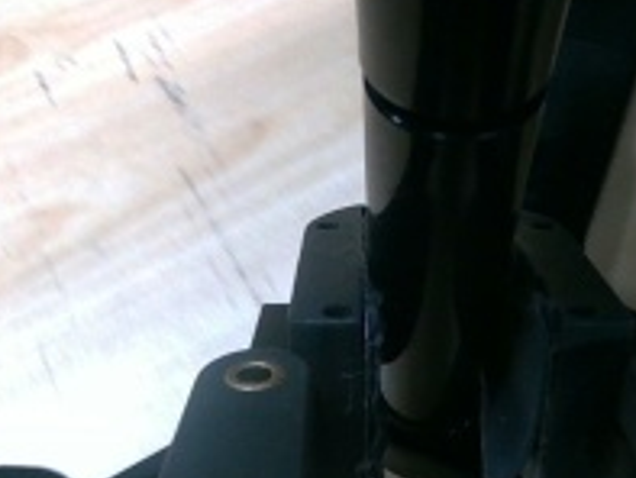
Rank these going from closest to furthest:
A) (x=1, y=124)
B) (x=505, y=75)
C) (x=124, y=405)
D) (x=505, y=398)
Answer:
(x=505, y=75)
(x=505, y=398)
(x=124, y=405)
(x=1, y=124)

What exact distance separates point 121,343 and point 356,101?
0.252ft

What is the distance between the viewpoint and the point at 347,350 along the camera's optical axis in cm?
7.8

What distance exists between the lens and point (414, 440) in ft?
0.331

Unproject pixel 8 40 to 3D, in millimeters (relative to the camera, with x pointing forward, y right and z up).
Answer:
(193, -80, 51)

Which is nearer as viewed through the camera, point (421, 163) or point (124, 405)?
point (421, 163)

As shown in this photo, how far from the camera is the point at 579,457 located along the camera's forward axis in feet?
0.250

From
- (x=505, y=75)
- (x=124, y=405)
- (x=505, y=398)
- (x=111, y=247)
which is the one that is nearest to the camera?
(x=505, y=75)

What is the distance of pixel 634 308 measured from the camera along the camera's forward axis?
12.9cm

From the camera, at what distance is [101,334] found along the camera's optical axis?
13.9cm

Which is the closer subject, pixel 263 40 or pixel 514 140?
pixel 514 140

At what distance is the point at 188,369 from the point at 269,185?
0.045 metres

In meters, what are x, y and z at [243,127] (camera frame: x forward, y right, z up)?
(0.167, -0.017, 0.026)

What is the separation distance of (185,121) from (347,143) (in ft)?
0.127

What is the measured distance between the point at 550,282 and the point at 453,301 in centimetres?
1.2

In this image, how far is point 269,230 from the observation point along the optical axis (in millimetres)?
149

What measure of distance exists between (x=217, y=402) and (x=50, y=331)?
0.269 feet

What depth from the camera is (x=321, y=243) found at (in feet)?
0.320

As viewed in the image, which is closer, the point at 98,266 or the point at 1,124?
the point at 98,266

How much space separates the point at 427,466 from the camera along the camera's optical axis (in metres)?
0.109

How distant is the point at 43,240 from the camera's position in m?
0.154

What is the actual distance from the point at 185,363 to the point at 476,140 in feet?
0.276

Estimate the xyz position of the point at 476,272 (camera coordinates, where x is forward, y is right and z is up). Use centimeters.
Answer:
(8.0, 1.8, -0.4)
